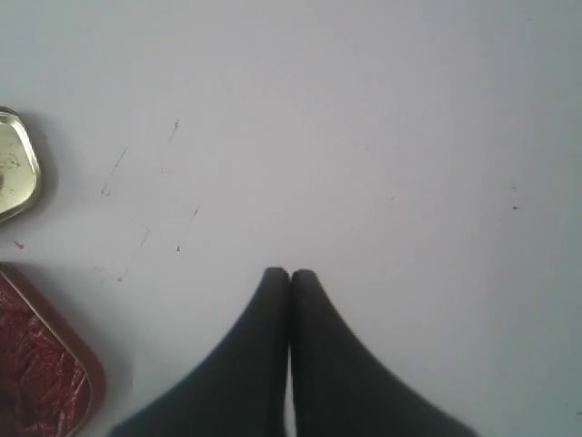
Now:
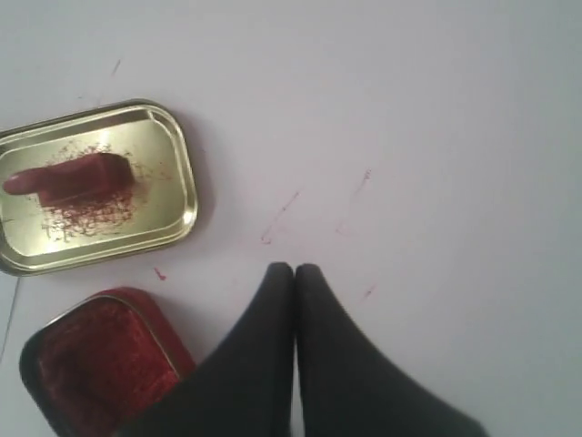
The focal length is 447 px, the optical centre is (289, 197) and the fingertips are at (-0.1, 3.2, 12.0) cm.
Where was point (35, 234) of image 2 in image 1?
out of view
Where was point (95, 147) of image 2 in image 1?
out of view
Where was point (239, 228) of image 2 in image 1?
[81, 189]
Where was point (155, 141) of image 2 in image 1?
[5, 139]
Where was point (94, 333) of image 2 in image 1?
out of view
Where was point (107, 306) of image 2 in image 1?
out of view
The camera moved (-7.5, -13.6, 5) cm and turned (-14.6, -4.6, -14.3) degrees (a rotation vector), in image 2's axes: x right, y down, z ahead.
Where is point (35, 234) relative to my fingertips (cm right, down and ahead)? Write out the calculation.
In image 1: out of view, so can't triangulate
Depth ~ 27.0 cm
Right of the camera = (x - centre x) * depth / focal length = (35 - 289) * 27.0 / 447 = -15.3 cm
Down from the camera = (y - centre y) * depth / focal length = (234 - 197) * 27.0 / 447 = 2.2 cm
Offset = (right, down, depth) - fingertips = (-15.3, 2.2, 27.0) - (-0.1, 3.2, 12.0) = (-15.2, -1.0, 15.0) cm
Between the fingers? no
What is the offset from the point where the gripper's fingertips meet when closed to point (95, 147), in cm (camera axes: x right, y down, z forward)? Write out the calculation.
In image 1: out of view, so can't triangulate
Depth ~ 26.5 cm
Right of the camera = (x - centre x) * depth / focal length = (95 - 289) * 26.5 / 447 = -11.5 cm
Down from the camera = (y - centre y) * depth / focal length = (147 - 197) * 26.5 / 447 = -3.0 cm
Offset = (right, down, depth) - fingertips = (-11.5, -3.0, 26.5) - (-0.1, 3.2, 12.0) = (-11.4, -6.2, 14.5) cm
Between the fingers? no
